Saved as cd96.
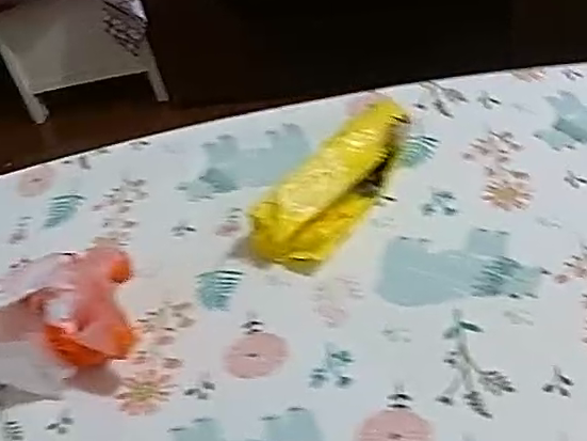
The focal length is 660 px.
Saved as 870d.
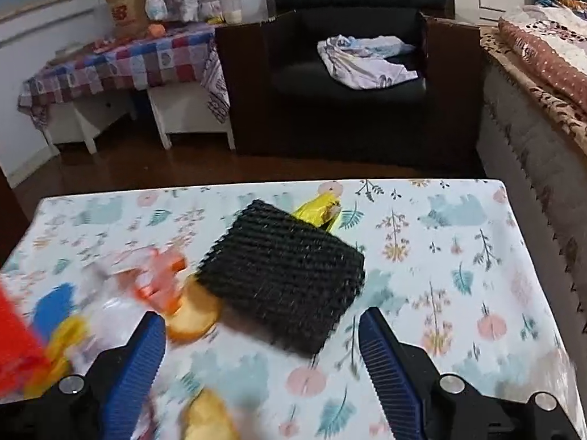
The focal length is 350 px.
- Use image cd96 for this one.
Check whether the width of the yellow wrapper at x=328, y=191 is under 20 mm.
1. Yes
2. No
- 2
